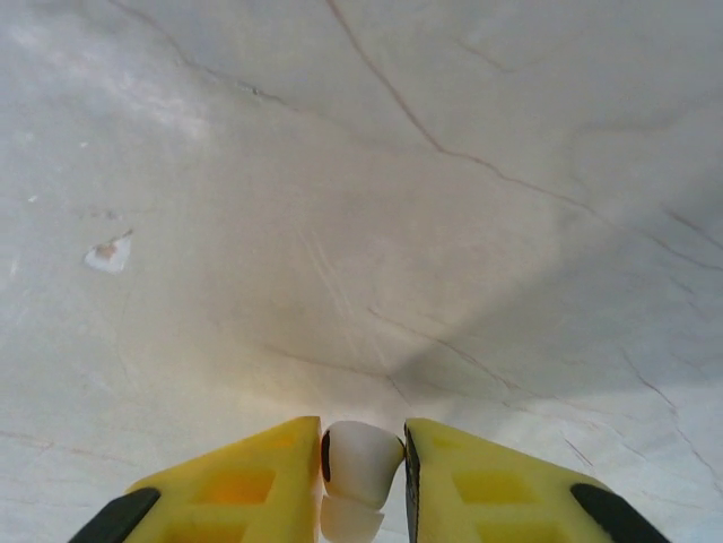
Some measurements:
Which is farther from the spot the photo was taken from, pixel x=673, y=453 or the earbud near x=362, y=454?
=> Pixel x=673, y=453.
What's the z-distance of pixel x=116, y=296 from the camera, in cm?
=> Around 7.8 cm.
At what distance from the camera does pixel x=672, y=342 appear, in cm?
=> Around 8.5 cm.
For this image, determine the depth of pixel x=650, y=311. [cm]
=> Around 7.9 cm.
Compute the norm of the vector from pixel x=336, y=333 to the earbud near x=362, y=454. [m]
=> Around 0.024 m.
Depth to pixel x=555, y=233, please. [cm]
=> Around 6.9 cm.
